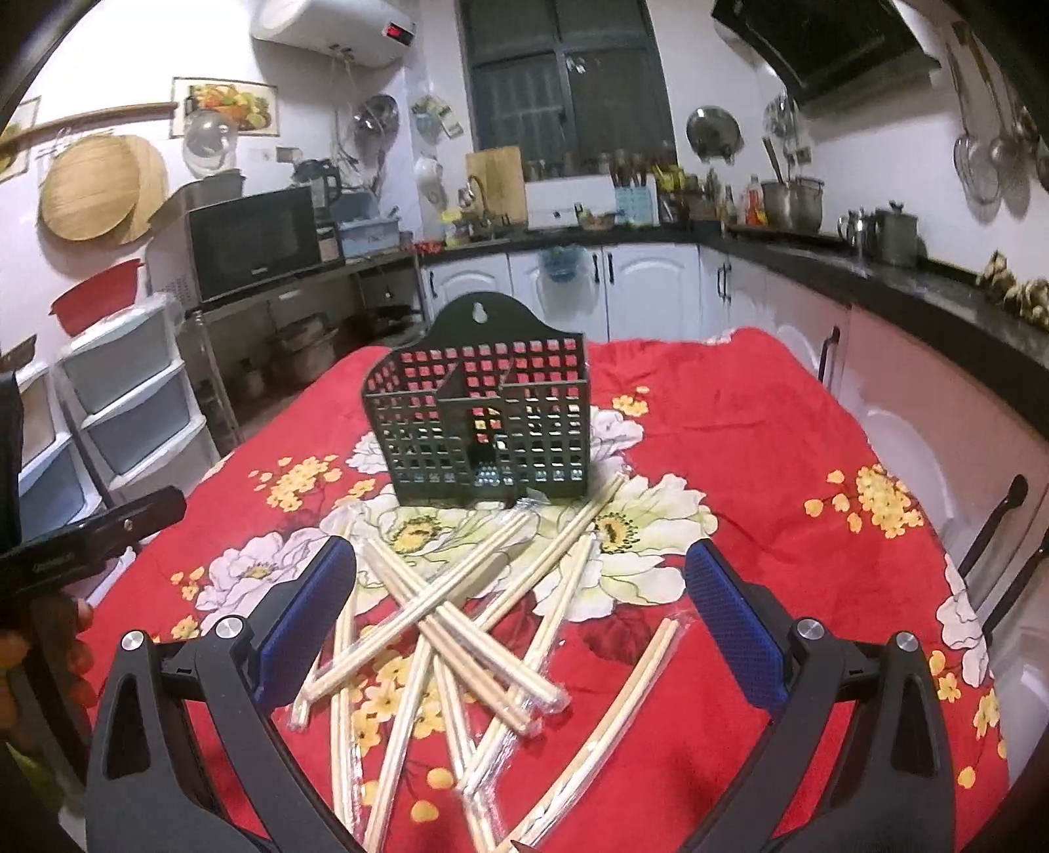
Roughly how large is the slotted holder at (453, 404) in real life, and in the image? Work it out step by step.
Physical span ≈ 17.3 cm
Edges: (469, 295), (482, 499)
Span in the image = √((482 - 469)² + (499 - 295)²) = 204 px
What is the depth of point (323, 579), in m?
0.09
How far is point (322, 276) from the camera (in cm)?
115.0
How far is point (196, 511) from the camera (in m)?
0.36
